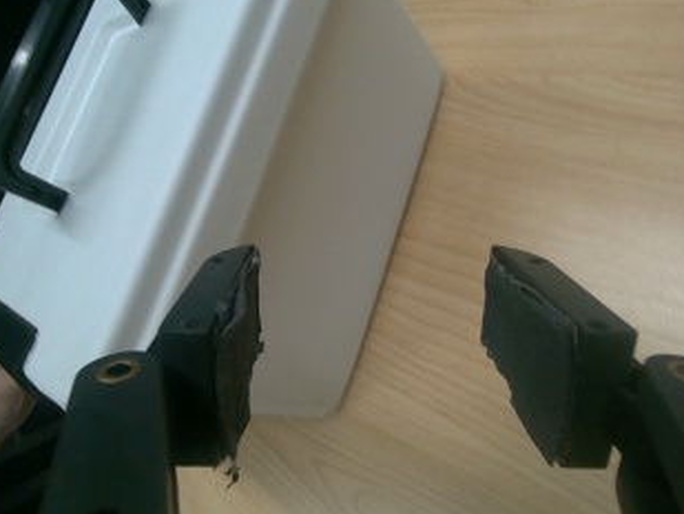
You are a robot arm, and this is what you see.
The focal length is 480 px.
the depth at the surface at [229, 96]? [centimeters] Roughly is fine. Maybe 17 cm.
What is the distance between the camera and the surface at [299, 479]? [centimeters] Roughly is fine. I'd estimate 27 cm.
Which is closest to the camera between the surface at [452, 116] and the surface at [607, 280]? The surface at [607, 280] is nearer.
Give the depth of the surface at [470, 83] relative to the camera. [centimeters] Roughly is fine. It's 28 cm away.
